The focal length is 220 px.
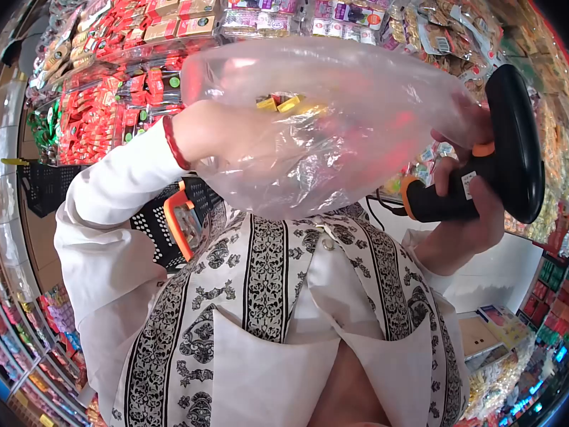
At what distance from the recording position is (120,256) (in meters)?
0.161

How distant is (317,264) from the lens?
7.55 inches

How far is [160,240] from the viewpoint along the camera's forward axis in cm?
104.1

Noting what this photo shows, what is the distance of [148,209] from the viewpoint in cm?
101.9

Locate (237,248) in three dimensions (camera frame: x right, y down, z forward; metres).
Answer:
(-0.043, 0.032, 0.196)

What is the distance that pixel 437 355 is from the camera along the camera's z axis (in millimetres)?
144

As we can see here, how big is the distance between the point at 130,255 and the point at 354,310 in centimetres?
21.8

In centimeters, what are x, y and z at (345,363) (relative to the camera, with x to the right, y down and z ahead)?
(4.9, 11.6, 13.6)

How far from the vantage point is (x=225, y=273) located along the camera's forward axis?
7.19 inches

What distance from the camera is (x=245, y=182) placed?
0.183m

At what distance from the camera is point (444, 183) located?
0.136 m

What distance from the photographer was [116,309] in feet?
0.444

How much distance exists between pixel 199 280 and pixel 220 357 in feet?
0.241

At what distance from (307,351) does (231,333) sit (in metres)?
0.058

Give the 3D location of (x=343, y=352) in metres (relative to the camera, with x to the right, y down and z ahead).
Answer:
(0.048, 0.110, 0.144)
